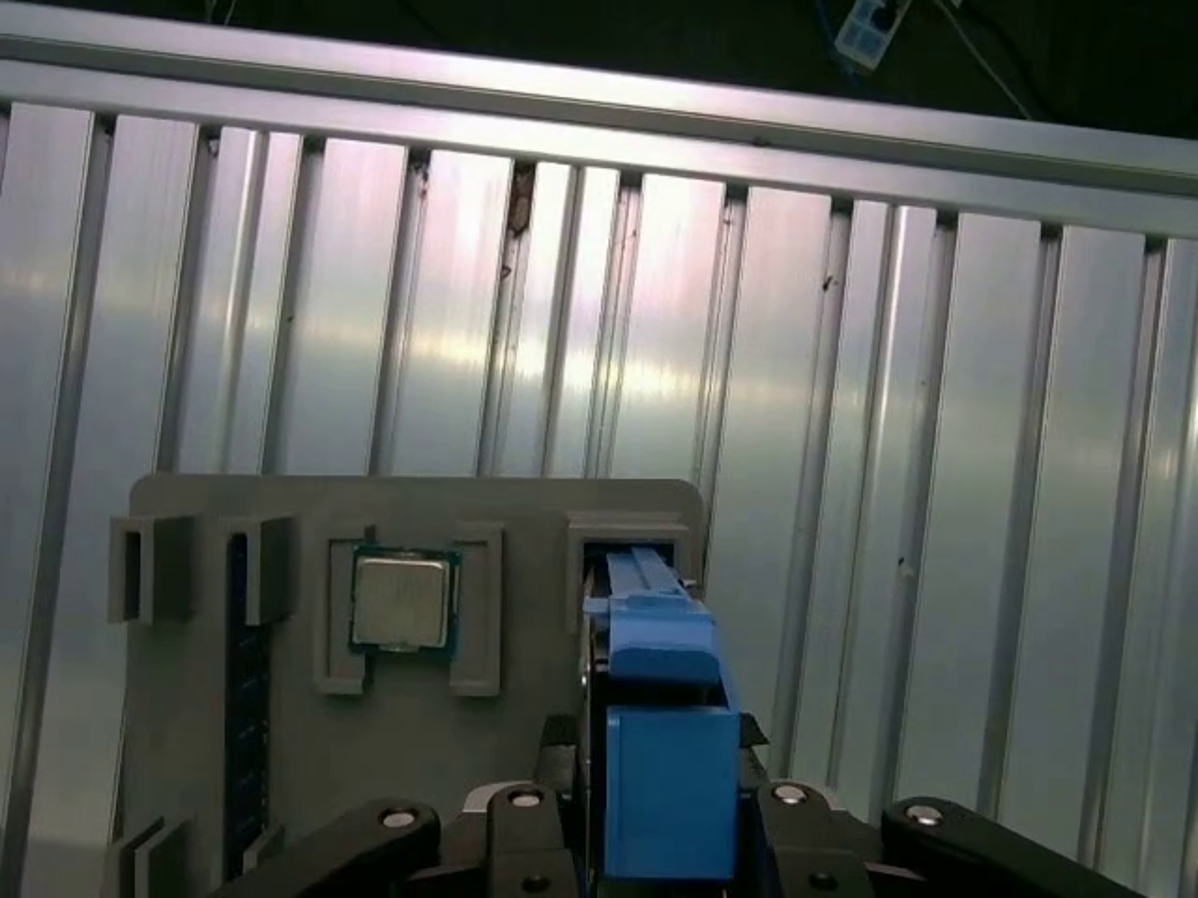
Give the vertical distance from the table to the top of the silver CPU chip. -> 2.2 centimeters.
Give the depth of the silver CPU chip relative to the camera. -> 25.3 centimeters.
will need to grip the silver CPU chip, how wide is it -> 3.3 centimeters.
